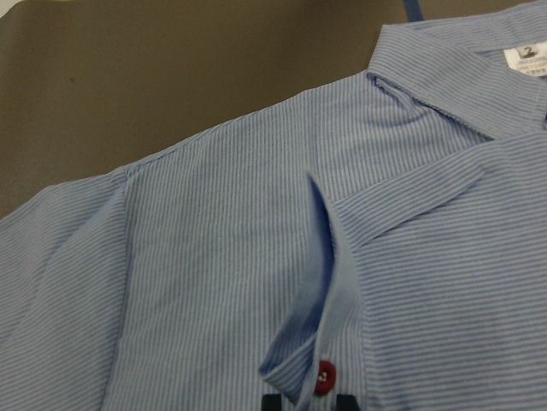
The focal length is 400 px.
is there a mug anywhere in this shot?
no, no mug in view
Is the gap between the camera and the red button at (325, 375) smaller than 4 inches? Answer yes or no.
No
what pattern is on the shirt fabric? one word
striped
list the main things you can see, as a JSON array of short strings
["blue shirt", "red button", "white label", "dark gripper tips", "brown surface"]
